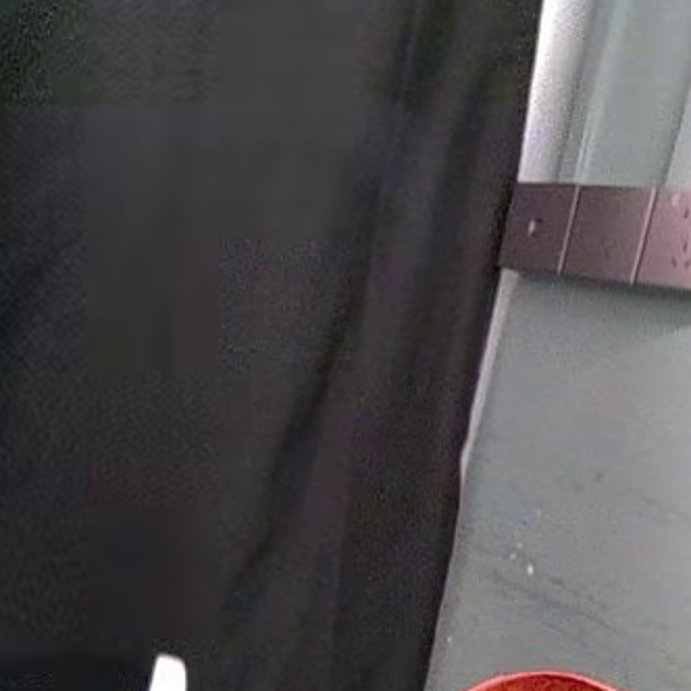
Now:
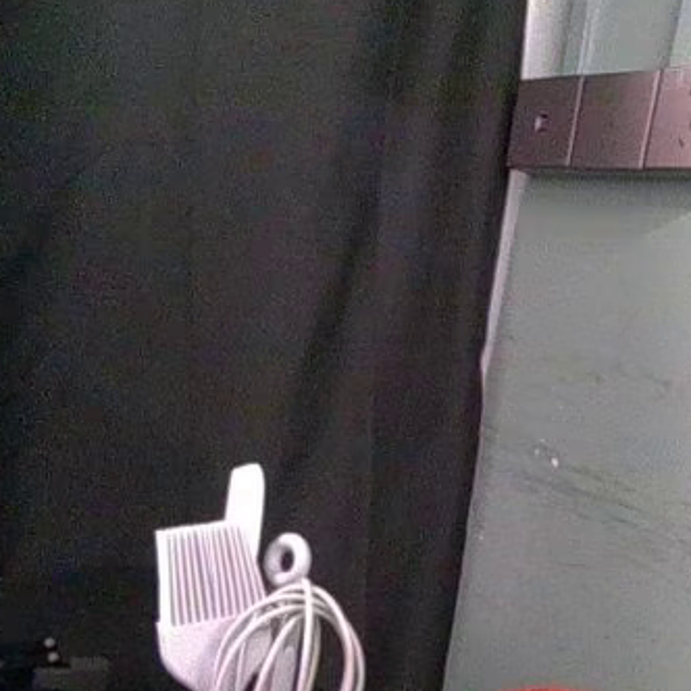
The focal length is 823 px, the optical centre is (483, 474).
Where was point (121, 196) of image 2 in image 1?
[98, 279]
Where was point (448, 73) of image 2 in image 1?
[444, 172]
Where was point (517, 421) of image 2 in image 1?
[493, 522]
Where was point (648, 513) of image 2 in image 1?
[622, 633]
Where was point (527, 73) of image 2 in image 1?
[523, 176]
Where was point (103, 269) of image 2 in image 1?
[72, 351]
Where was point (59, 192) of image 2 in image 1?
[32, 273]
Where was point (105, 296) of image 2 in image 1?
[72, 379]
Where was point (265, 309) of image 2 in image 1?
[240, 396]
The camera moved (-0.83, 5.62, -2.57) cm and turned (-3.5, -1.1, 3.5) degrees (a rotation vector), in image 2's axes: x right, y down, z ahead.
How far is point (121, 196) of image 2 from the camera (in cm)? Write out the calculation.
Match in image 1: (98, 279)
Lens distortion: small
With the camera's turn undone = (98, 279) rotated by (3.5, 1.1, -3.5) degrees = (99, 251)
Disparity in y = 251 - 196 = 55 px
Pixels from centre = 251 - 474 = -223 px
Depth = (focal length * move down - pixels from centre * move ahead) / disparity = (823 * 5.62 - (-223) * (-2.57)) / 55 = (4625.26 - 573.11) / 55 = 4052.15 / 55 = 73.7 cm
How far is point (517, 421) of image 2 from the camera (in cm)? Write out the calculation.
Match in image 1: (493, 522)
Lens distortion: small
With the camera's turn undone = (493, 522) rotated by (3.5, 1.1, -3.5) degrees = (510, 471)
Disparity in y = 471 - 421 = 50 px
Pixels from centre = 471 - 474 = -3 px
Depth = (focal length * move down - pixels from centre * move ahead) / disparity = (823 * 5.62 - (-3) * (-2.57)) / 50 = (4625.26 - 7.71) / 50 = 4617.55 / 50 = 92.4 cm
